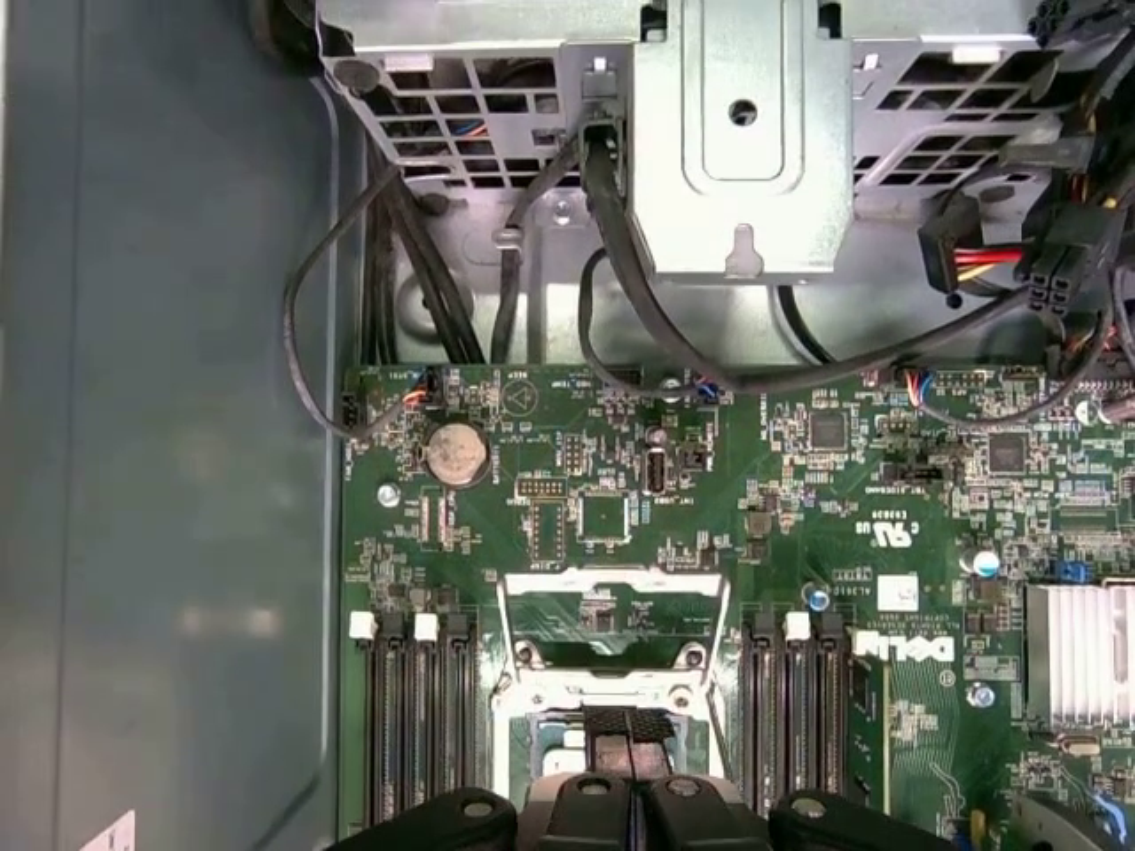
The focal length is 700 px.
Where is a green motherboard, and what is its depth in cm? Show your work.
Location: (802, 575)
Edge pixels: (340, 600), (1030, 612)
Size in pixels = sqrt((1030 - 340)^2 + (612 - 600)^2) = 690 px
Actual size ≈ 22.8 cm
Depth = focal length * actual size / size in pixels = 700 * 22.8 / 690 = 23.1 cm
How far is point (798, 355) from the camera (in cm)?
24.6
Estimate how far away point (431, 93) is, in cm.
18.1
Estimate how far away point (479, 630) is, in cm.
23.4
